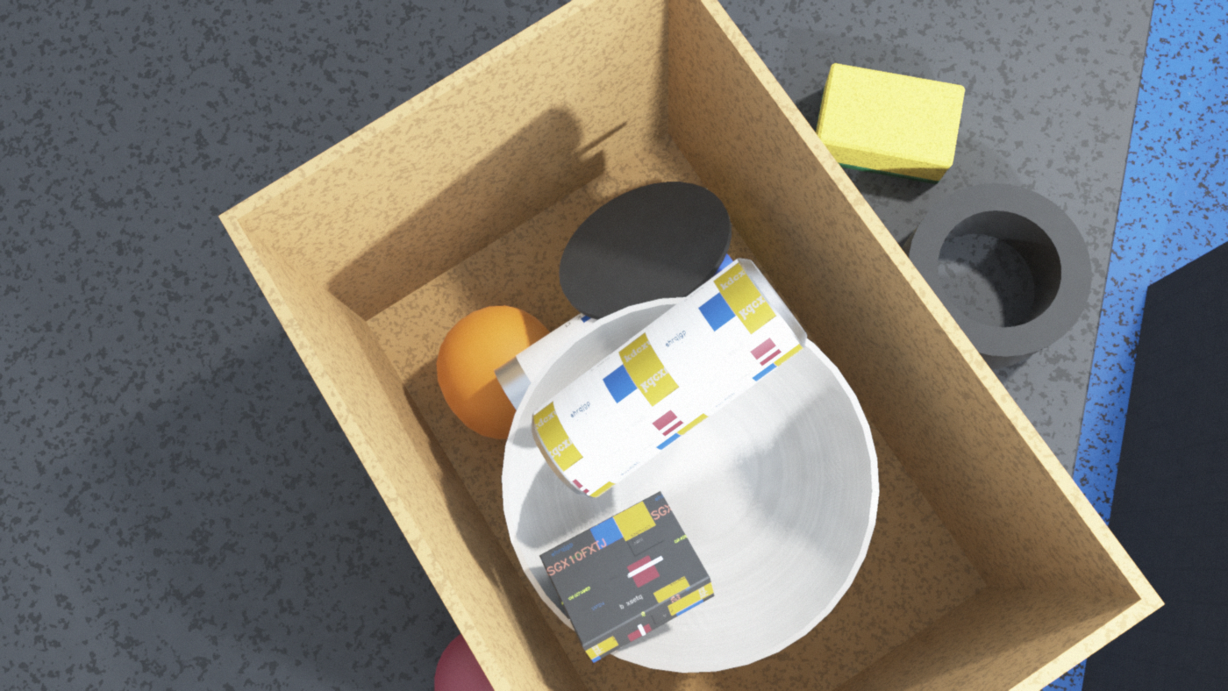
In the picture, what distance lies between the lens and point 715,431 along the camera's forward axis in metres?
0.579

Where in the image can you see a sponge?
(889,123)

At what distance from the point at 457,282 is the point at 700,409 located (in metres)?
0.279

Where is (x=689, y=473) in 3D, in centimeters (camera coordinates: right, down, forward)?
(4.3, 7.2, 58.0)

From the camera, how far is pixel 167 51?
2.489ft

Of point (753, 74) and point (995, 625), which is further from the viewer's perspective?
point (995, 625)

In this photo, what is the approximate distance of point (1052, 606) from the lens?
51.4 centimetres

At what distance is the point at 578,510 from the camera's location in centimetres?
57.2

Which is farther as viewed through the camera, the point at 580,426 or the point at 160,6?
the point at 160,6

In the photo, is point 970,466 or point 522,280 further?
point 522,280

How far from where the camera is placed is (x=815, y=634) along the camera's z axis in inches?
25.58

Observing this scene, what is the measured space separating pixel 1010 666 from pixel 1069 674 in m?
1.108

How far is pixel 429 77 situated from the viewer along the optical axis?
744 millimetres

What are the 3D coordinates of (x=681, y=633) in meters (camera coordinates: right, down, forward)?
(0.036, 0.153, 0.546)

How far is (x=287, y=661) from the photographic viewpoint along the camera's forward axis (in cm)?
66.6

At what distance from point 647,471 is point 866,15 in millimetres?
380

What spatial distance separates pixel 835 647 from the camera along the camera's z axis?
0.648 metres

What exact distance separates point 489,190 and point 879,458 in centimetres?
30.3
